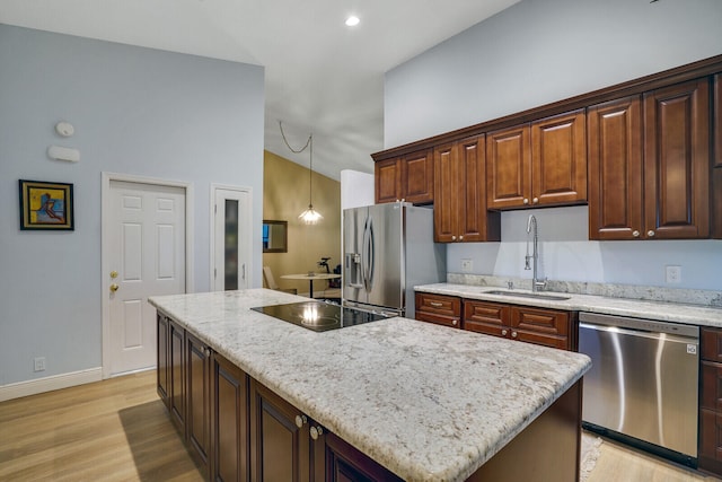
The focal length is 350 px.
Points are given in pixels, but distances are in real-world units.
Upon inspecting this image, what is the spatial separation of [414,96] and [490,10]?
1.13m

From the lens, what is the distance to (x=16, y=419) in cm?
269

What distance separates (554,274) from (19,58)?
16.5 ft

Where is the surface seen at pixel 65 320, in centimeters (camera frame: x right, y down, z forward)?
(-275, 74, 327)

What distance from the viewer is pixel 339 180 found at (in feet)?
30.5

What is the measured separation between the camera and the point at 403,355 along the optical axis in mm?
1311

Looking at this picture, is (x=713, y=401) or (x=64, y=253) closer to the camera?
(x=713, y=401)

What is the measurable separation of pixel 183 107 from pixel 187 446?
3338 mm

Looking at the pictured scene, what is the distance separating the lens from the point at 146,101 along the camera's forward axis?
3639 millimetres

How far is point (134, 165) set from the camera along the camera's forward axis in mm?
3584

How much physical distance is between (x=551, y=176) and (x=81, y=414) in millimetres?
4159

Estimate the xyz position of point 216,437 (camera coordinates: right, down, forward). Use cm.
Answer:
(-69, 94, 167)

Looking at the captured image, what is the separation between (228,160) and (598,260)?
12.8 ft

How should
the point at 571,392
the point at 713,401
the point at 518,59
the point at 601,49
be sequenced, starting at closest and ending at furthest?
1. the point at 571,392
2. the point at 713,401
3. the point at 601,49
4. the point at 518,59

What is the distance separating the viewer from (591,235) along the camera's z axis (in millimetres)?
2572

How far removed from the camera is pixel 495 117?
11.2ft

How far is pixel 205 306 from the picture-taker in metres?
2.33

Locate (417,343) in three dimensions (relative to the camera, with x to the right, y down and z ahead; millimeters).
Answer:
(239, 431, 1469)

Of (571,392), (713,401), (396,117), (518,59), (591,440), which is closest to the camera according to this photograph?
(571,392)

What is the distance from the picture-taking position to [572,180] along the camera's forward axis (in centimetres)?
265

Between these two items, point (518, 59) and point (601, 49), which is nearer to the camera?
point (601, 49)

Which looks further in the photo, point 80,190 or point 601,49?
point 80,190

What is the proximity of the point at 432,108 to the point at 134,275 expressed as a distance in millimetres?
3732
